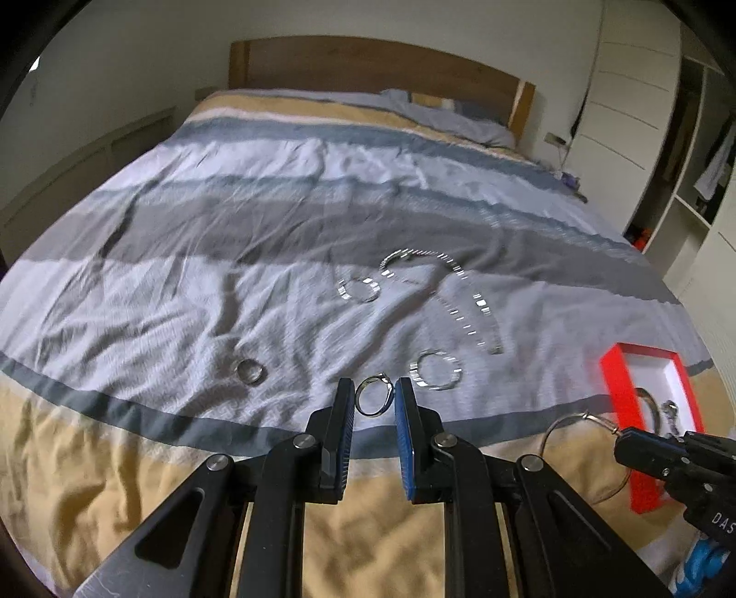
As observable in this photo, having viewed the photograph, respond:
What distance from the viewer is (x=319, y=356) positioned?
0.218m

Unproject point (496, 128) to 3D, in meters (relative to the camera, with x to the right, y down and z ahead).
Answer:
(0.668, -1.012, 1.202)

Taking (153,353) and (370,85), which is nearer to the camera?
(153,353)

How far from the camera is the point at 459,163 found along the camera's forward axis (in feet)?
2.427

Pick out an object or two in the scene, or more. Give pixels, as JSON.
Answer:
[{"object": "small silver ring", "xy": [375, 397]}, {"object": "thin silver hoop", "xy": [581, 453]}]

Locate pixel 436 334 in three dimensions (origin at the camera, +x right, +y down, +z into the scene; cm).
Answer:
(5.6, 1.9, 25.2)

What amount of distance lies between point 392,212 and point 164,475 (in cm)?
41.5

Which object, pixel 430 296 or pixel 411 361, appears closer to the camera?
pixel 411 361

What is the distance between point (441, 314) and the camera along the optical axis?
27.1cm

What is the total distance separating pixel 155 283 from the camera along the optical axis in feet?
0.778

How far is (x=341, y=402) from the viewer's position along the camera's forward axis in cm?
10.2

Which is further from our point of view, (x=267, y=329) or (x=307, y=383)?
(x=267, y=329)

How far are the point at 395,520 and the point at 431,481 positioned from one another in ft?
0.367

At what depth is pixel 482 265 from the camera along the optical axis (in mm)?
347

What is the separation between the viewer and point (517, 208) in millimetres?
546

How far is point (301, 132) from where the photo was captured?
757mm

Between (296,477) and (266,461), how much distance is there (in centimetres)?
1.1

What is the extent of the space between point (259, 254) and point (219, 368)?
0.150 metres
